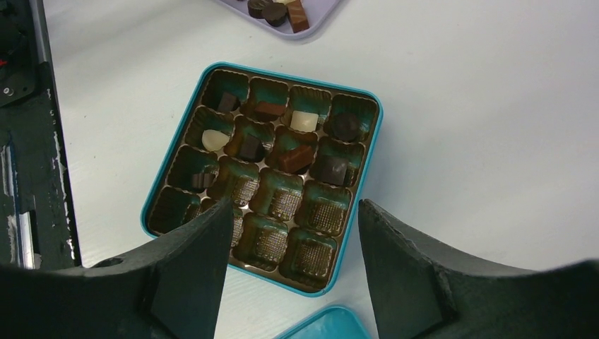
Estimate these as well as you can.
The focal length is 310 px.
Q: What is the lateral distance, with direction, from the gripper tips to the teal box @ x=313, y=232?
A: 1.6 centimetres right
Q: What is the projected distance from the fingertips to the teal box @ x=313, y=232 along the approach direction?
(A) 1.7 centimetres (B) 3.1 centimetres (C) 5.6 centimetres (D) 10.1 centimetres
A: C
